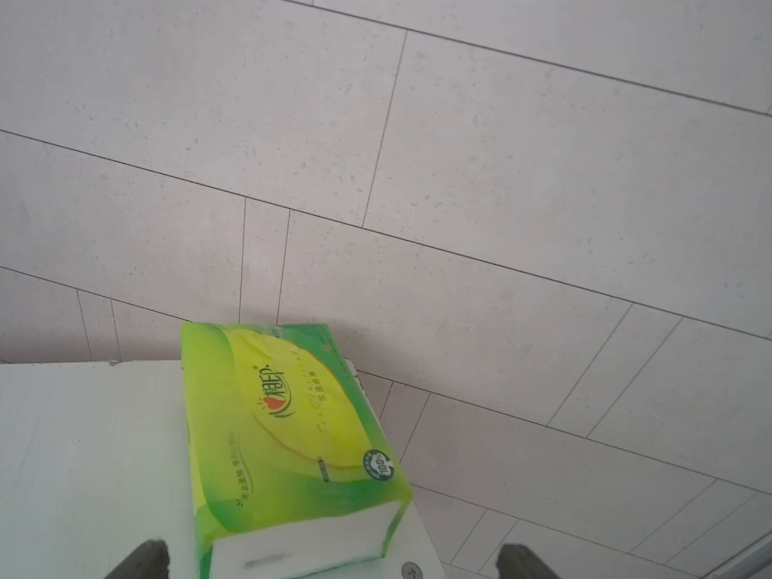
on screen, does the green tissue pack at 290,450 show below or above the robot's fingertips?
above

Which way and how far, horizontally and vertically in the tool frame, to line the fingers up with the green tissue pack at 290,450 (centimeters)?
left by 2 centimeters, down by 4 centimeters

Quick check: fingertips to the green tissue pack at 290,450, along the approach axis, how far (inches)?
3 inches

